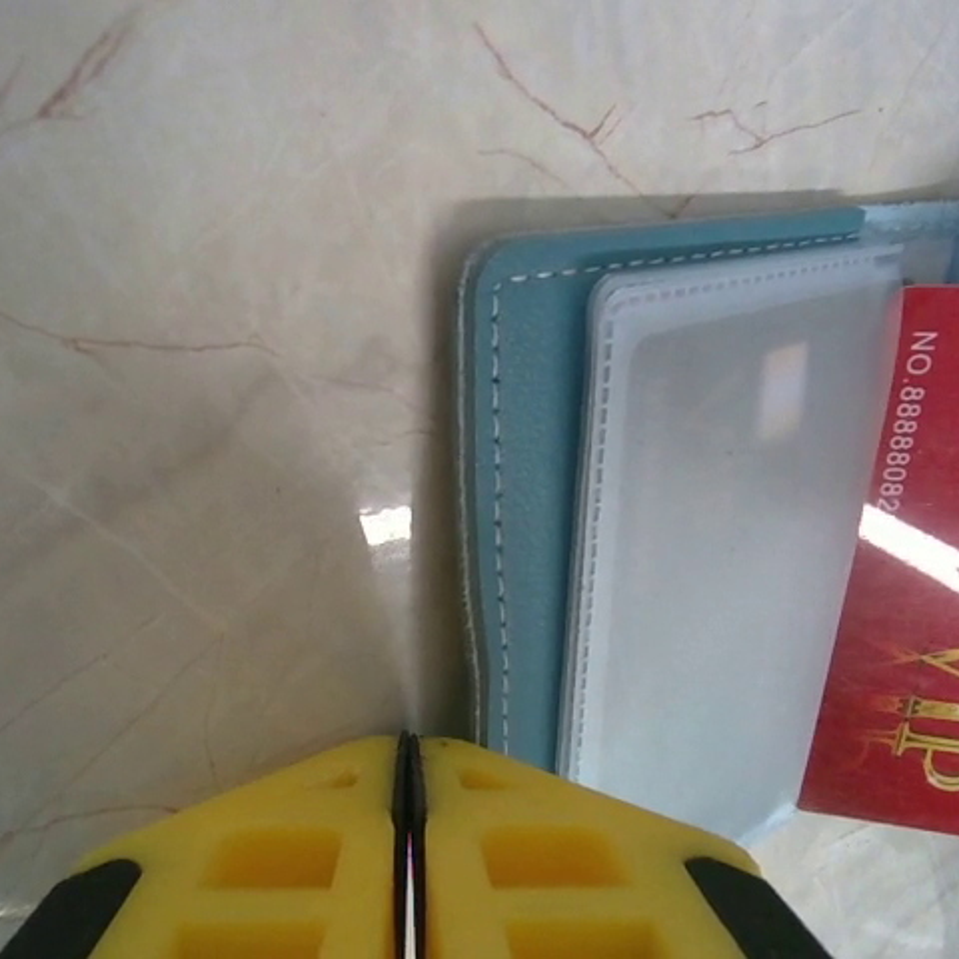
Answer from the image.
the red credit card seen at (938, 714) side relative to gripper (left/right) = right
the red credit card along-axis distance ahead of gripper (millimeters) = 21
